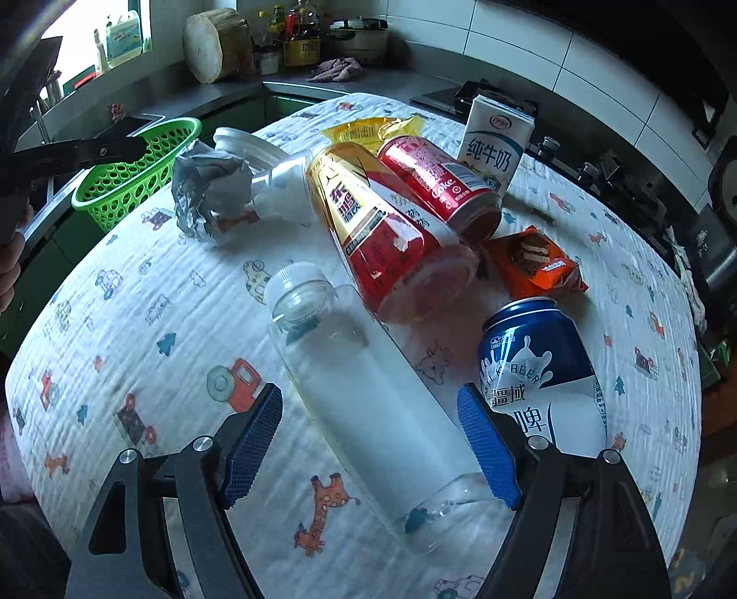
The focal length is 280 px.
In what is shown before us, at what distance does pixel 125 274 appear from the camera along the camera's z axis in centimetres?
19.1

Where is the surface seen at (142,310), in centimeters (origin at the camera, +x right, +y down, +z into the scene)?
(-18.2, -0.3, 17.6)

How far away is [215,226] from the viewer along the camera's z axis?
0.652 ft

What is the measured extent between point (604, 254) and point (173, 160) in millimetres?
595

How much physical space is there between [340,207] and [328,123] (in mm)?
288

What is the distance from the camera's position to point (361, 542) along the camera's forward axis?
4.64 inches

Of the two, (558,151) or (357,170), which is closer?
(357,170)

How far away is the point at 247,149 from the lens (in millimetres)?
192

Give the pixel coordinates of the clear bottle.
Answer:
(369, 392)

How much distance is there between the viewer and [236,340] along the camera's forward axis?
0.566 ft

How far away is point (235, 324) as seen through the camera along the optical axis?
0.179m

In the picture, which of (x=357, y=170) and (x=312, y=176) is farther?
(x=312, y=176)

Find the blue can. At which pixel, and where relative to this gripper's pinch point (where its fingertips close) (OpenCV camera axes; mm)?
(539, 369), offset (87, -8, -4)

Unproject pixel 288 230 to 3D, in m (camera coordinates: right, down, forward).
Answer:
(-0.067, -0.071, 0.226)

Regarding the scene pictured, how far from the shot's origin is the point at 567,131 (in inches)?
23.59

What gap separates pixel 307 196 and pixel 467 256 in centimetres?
13.1

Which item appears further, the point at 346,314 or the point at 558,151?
the point at 558,151

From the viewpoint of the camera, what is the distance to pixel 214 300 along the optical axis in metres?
0.186

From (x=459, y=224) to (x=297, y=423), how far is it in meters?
0.162
